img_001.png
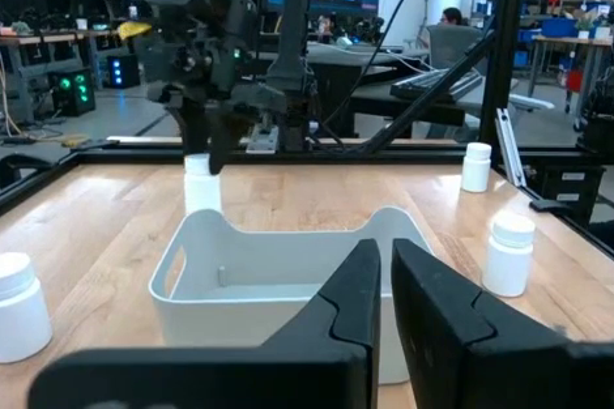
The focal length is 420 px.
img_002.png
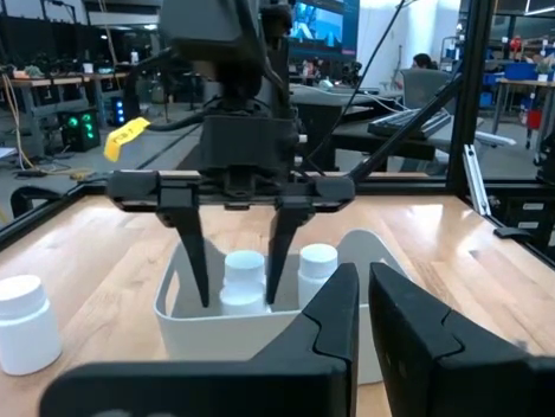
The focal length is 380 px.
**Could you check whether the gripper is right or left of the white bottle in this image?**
Right.

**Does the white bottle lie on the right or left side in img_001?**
Left.

